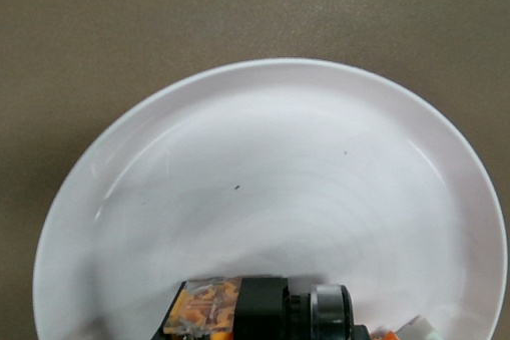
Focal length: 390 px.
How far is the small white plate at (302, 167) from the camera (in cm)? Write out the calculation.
Physical size: about 16.8 cm
Edge pixels: (41, 237), (498, 205)
Size in the image = sqrt((498 - 41)^2 + (237 - 205)^2) = 458 px
Distance = focal length * physical size / size in the image = 390 * 16.8 / 458 = 14.3 cm
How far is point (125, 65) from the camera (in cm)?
13.8
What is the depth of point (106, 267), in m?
0.151
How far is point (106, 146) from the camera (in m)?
0.129
